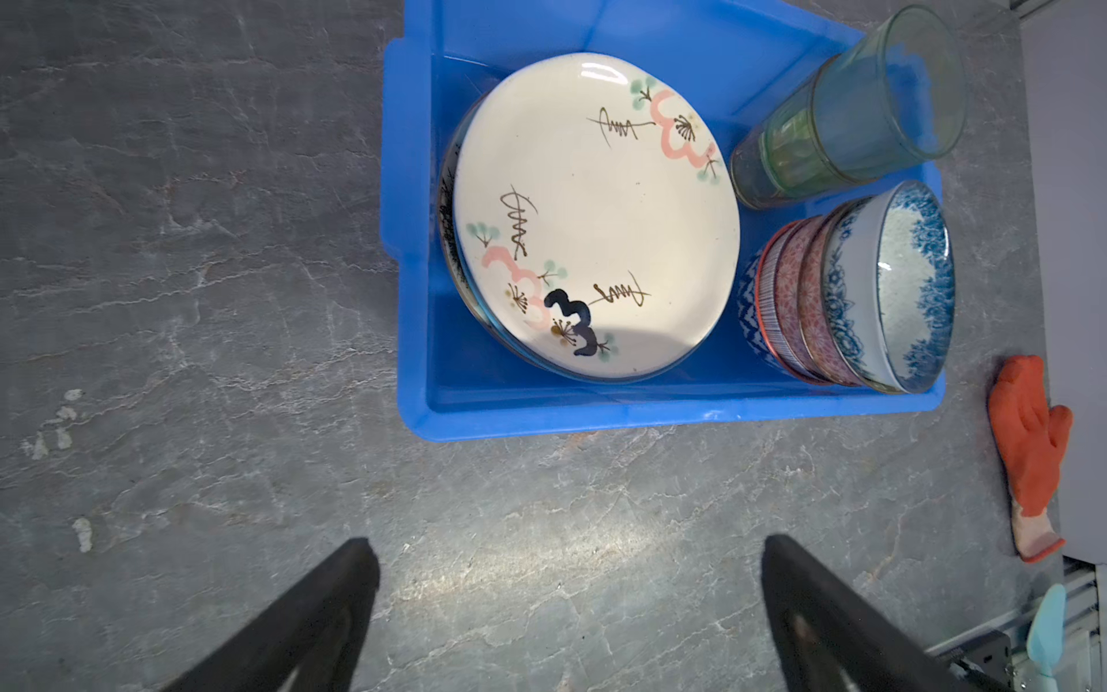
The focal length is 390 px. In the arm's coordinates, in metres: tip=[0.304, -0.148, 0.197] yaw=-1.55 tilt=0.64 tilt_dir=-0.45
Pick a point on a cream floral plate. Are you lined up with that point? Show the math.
Cream floral plate: pixel (597, 207)
Spot straight below the gripper: (469, 444)
Gap right in the picture ≈ 0.078 m
Gap up in the picture ≈ 0.152 m
Picture right, in the arm's axes = (cos(yaw), sin(yaw)) = (cos(-1.55), sin(-1.55)) = (0.021, -1.000)
Picture up, in the arm's axes = (-sin(yaw), cos(yaw)) = (1.000, 0.021)
Move = gap right × picture right + gap up × picture up = 0.078 × (0.021, -1.000) + 0.152 × (1.000, 0.021) = (0.154, -0.075) m
New position = tip + move = (0.304, -0.148) + (0.154, -0.075) = (0.458, -0.223) m
Length of the move = √(0.154² + (-0.075)²) = 0.171 m
Lined up (within 0.02 m)? 0.171 ≥ 0.02, so no
